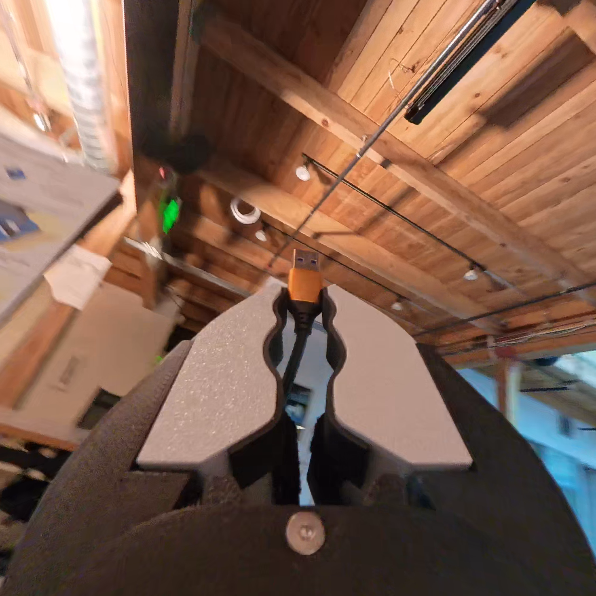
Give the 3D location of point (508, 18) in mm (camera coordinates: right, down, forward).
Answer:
(1005, -1331, 1576)

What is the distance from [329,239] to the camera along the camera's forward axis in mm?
3673

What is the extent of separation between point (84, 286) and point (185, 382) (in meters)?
2.883

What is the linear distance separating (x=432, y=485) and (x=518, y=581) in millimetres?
17

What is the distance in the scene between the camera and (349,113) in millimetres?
2550

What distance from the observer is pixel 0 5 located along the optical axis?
2150 mm

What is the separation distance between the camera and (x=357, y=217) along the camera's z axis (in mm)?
3638

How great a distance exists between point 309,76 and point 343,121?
412 millimetres

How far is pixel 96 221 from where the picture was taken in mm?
544

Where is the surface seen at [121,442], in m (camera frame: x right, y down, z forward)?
(-0.036, 0.030, 0.067)

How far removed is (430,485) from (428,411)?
0.017 metres

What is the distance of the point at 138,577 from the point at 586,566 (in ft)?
0.218

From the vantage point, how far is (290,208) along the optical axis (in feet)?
11.692

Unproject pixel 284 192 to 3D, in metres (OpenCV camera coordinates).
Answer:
(-0.142, -1.152, 3.597)

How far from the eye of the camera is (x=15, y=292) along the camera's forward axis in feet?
1.423

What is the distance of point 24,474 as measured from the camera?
167.9 centimetres

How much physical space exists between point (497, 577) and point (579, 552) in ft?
0.058

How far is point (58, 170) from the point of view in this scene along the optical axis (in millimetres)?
561
